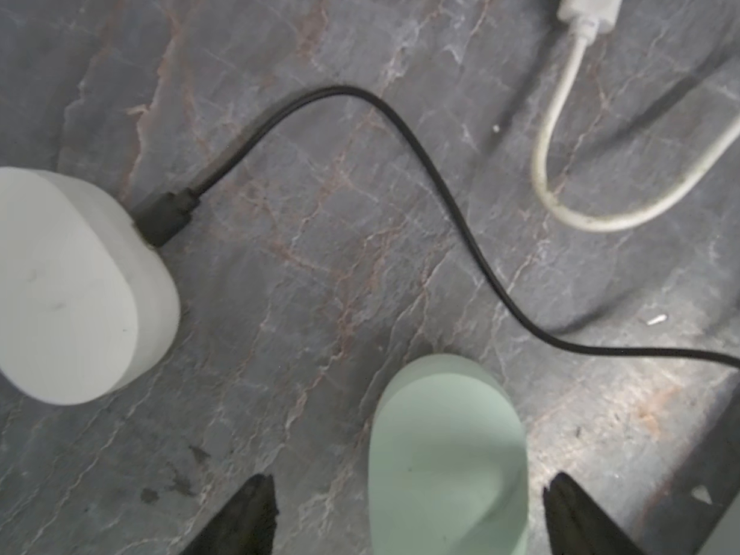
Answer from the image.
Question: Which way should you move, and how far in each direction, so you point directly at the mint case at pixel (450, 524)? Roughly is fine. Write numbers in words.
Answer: ten millimetres right, twelve millimetres down

